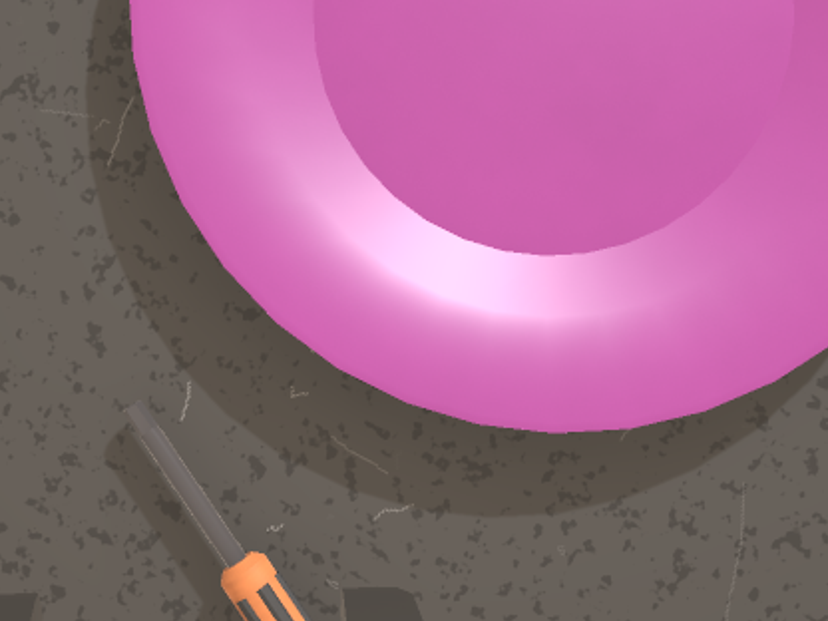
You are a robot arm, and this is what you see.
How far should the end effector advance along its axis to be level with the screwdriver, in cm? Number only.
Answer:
14.2
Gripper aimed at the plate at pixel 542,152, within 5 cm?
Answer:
No
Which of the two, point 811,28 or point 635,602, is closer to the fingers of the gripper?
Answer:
point 635,602
